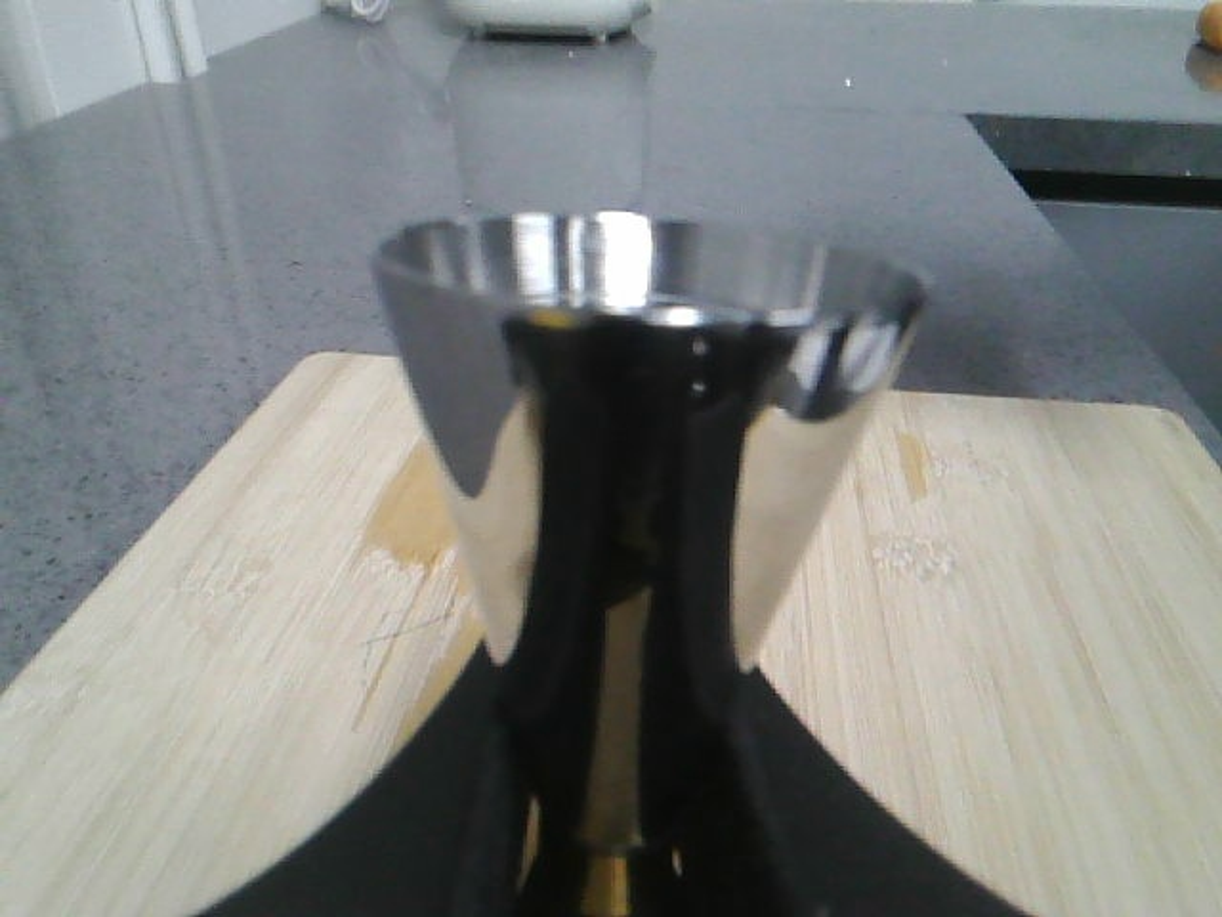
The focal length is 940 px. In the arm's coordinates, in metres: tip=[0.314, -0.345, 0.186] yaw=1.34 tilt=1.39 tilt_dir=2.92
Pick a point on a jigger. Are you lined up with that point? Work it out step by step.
Jigger: pixel (642, 390)
Going straight down, the gripper lands at: (608, 687)
Offset right in the image ≈ 0.004 m
Offset up in the image ≈ -0.031 m (as if seen from straight overhead; perspective puts the point's pixel above the landing spot)
Image right, in the arm's axes = (cos(yaw), sin(yaw)) = (cos(1.34), sin(1.34)) = (0.229, 0.973)
Image up, in the arm's axes = (-sin(yaw), cos(yaw)) = (-0.973, 0.229)
Move = offset right × image right + offset up × image up = 0.004 × (0.229, 0.973) + (-0.031) × (-0.973, 0.229) = (0.031, -0.003) m
New position = tip + move = (0.314, -0.345) + (0.031, -0.003) = (0.345, -0.348) m
Length of the move = √(0.031² + (-0.003)²) = 0.031 m
Lined up (within 0.02 m)? 0.031 ≥ 0.02, so no
